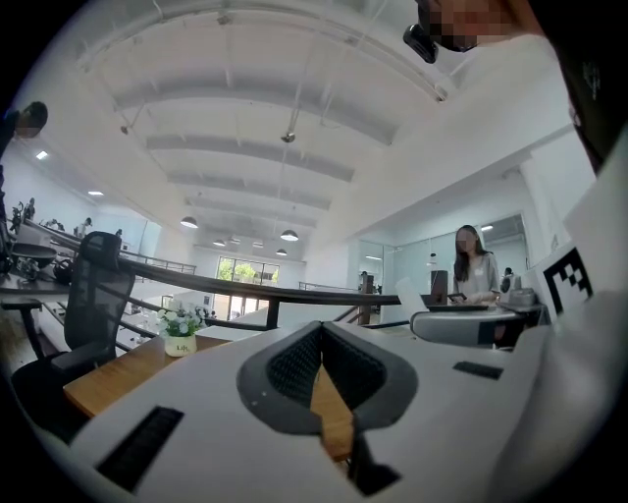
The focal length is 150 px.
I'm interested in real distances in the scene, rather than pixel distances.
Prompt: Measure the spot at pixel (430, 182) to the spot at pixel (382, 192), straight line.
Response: Roughly 99.4 cm in a straight line.

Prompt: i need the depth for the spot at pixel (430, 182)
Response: Close to 157.0 cm.

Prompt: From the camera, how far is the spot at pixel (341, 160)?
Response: I'd say 318.9 cm.

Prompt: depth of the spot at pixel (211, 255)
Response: That's 574.4 cm.

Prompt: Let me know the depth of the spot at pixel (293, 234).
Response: That's 432.1 cm.

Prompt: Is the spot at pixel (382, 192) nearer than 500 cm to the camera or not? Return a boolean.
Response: true

